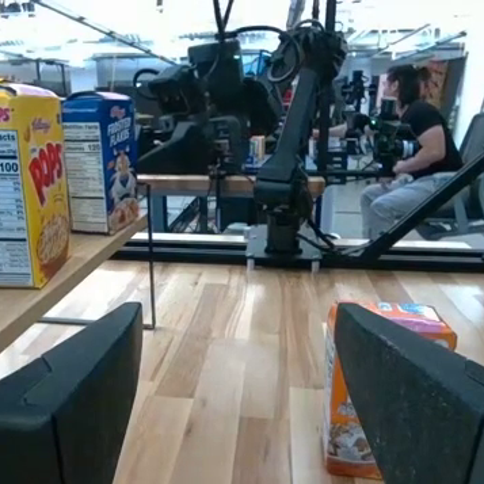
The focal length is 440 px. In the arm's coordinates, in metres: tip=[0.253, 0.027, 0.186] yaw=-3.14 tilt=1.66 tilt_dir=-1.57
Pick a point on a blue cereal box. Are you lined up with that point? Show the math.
Blue cereal box: pixel (98, 110)
Where the gripper would land if it went straight down: below the image
Offset right in the image ≈ -0.101 m
Offset up in the image ≈ 0.288 m
Image right, in the arm's axes = (cos(yaw), sin(yaw)) = (cos(-3.14), sin(-3.14)) = (-1.000, -0.002)
Image up, in the arm's axes = (-sin(yaw), cos(yaw)) = (0.002, -1.000)
Move = offset right * image right + offset up * image up = -0.101 * (-1.000, -0.002) + 0.288 * (0.002, -1.000) = (0.102, -0.288) m
New position = tip + move = (0.253, 0.027) + (0.102, -0.288) = (0.355, -0.261) m
Length of the move = sqrt(0.102^2 + (-0.288)^2) = 0.306 m
Lined up (within 0.02 m)? 0.306 >= 0.02, so no
